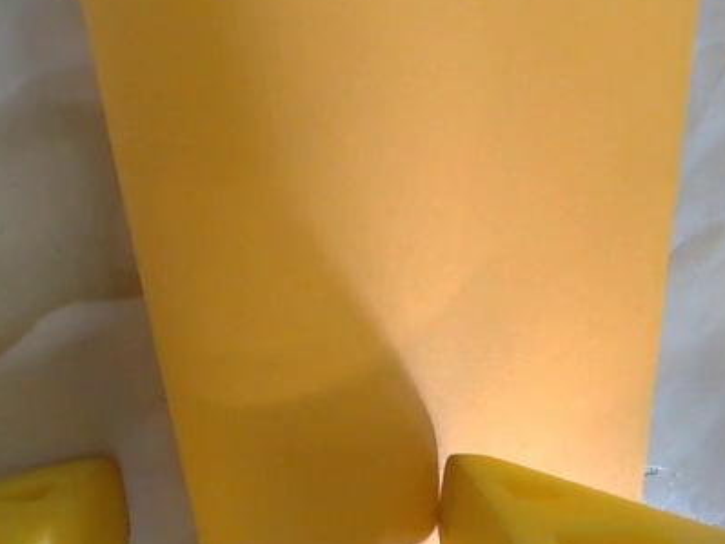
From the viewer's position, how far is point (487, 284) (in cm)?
10.0

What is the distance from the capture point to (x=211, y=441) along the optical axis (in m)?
0.090

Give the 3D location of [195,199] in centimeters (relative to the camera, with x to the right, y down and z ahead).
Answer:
(-1.8, -0.8, 7.5)

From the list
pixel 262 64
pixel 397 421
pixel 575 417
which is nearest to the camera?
pixel 262 64

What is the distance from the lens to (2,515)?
0.233ft

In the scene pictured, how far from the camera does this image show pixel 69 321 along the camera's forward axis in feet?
0.259

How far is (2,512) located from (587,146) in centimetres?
8.7

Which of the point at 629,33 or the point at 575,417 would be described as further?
the point at 575,417

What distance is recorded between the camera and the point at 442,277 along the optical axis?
0.094 m

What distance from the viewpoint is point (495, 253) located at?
9.9cm

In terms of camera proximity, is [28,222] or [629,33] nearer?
[28,222]

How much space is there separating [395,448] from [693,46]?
7.5 centimetres

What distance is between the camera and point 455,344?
3.91 inches

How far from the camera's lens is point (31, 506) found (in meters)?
0.073

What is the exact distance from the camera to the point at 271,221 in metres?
0.078

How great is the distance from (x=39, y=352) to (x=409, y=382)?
46 mm

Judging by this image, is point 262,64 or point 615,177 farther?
point 615,177

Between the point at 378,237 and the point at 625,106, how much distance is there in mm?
45

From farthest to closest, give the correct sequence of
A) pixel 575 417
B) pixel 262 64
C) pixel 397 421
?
pixel 575 417
pixel 397 421
pixel 262 64

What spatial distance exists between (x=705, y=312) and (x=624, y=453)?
0.031 m

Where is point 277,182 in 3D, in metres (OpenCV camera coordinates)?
(-0.009, -0.010, 0.077)

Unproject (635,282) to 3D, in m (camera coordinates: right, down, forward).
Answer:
(0.044, 0.002, 0.123)

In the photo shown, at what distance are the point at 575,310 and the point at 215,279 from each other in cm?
6.0
